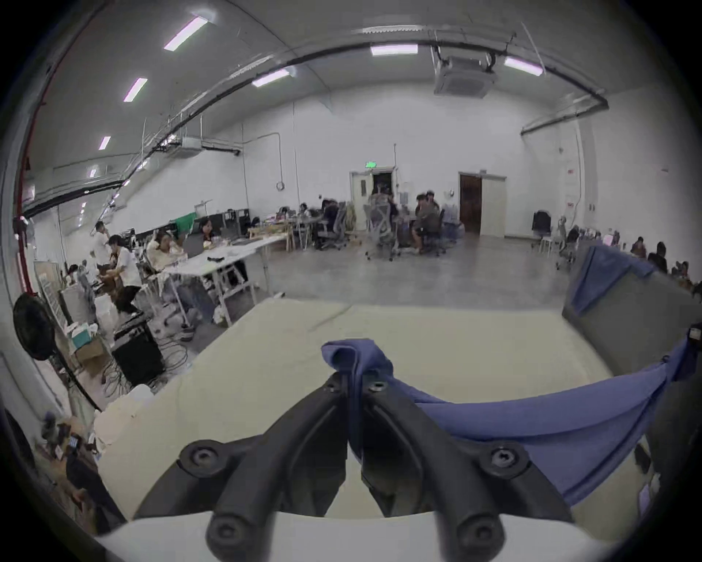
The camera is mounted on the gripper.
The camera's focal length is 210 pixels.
Prompt: Let me know how far beyond pixel x=209, y=265 pixel x=236, y=215 sits along the viewing direction.
Response: 5.59 m.

Prompt: Which of these two is further from the camera: pixel x=297, y=259, pixel x=336, y=267?
Response: Pixel x=297, y=259.

Prompt: I'd like the distance from the camera to pixel x=284, y=160.
Response: 6.50 m.

Prompt: Distance from pixel x=297, y=259 to pixel x=236, y=215?
Response: 4.74 m.

Prompt: Quick one: depth of pixel x=182, y=280?
Response: 1.80 m.

